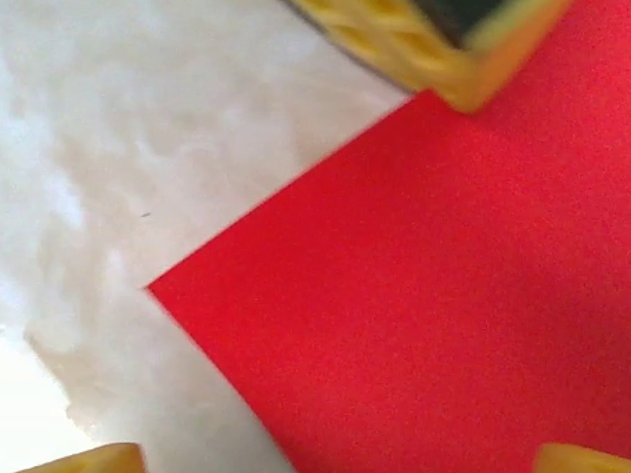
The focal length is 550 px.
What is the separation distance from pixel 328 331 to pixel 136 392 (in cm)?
4.6

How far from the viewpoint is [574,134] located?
0.448ft

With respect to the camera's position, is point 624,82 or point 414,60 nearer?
point 414,60

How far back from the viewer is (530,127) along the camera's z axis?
13.7 centimetres

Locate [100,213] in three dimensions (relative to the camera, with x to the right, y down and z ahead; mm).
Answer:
(-52, -5, 135)

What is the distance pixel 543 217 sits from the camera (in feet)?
0.430

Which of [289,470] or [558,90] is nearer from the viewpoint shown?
[289,470]

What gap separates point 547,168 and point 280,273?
0.071 metres

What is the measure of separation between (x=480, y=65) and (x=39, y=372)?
113 mm

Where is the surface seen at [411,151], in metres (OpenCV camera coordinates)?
(0.024, -0.021, 0.136)

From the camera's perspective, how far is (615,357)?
12.2cm

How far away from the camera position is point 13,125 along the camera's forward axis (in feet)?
0.464

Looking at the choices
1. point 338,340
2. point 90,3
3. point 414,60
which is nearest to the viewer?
point 414,60

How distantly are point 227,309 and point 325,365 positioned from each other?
2.6cm

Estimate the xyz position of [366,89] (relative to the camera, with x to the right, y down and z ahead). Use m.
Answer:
(0.013, -0.038, 0.143)

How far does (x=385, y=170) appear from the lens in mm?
135

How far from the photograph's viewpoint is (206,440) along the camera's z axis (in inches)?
4.70

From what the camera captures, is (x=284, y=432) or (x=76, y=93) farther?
(x=76, y=93)

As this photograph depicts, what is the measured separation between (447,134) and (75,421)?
111 millimetres

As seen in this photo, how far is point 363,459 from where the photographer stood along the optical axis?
0.117m

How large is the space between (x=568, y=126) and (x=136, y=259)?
0.112 metres

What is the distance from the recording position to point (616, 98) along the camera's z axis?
0.139 meters

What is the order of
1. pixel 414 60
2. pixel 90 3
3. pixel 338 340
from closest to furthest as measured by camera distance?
pixel 414 60
pixel 338 340
pixel 90 3
